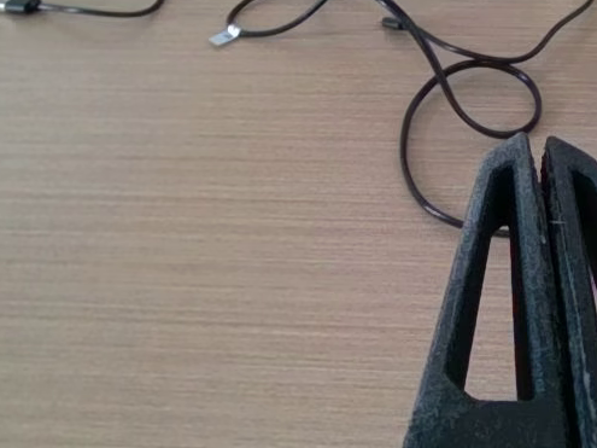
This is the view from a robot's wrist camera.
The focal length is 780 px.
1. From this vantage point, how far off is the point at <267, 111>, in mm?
approximately 422 mm
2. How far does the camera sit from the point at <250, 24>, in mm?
approximately 477 mm
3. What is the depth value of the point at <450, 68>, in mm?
approximately 410 mm
